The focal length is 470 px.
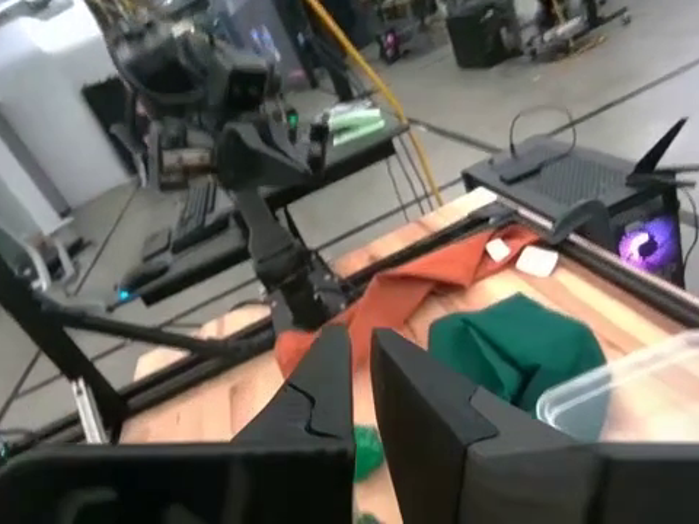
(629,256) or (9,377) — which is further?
(9,377)

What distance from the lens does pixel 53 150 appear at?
481.0 centimetres

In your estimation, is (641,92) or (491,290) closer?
(491,290)

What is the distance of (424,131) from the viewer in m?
4.167

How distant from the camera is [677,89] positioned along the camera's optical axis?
120.25 inches

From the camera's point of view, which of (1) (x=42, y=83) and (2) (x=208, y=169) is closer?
(2) (x=208, y=169)

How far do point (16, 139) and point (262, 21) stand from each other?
4.876m

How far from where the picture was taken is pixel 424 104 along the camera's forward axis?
4.804 metres

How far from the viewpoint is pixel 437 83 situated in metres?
5.232

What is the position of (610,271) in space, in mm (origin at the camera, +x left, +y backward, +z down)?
(-326, -622, 12)

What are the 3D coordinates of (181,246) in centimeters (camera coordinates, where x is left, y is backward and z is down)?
(41.7, -113.3, -3.8)

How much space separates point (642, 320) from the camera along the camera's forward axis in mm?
554

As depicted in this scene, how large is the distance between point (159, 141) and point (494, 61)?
5.225 meters

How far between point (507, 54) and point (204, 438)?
5.237 metres

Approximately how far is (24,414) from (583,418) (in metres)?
3.167

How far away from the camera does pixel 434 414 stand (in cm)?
6.8

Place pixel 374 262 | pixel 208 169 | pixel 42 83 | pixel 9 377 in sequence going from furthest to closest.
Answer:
pixel 42 83, pixel 9 377, pixel 374 262, pixel 208 169

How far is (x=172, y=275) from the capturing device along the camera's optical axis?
103.9cm

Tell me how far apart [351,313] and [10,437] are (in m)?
0.656

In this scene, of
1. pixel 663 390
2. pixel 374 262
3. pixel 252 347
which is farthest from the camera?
pixel 374 262

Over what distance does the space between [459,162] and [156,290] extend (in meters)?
2.723

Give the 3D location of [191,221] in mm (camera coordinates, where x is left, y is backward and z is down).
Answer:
(414, -1200, -104)

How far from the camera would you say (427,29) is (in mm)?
5980
